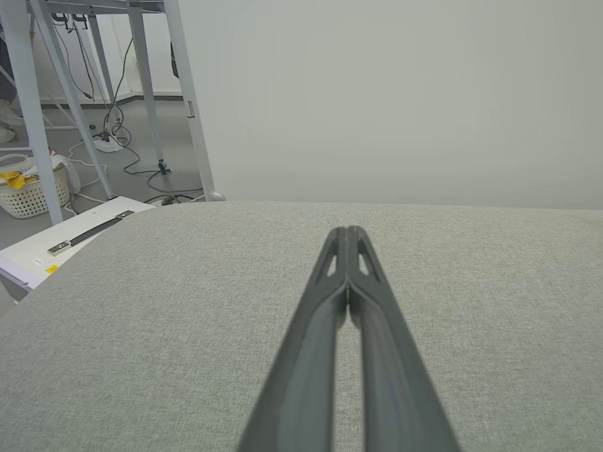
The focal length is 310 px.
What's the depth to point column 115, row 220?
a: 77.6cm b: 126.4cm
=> a
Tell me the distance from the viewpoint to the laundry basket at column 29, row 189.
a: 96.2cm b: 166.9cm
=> a
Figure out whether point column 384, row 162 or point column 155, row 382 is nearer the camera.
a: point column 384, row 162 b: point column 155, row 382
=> b
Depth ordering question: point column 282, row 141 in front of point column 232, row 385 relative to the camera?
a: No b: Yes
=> a
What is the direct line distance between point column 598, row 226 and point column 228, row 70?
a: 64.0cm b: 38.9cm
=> a
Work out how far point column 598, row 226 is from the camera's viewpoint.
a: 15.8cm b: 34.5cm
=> b
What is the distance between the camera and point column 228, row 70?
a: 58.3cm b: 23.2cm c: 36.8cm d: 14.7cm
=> a
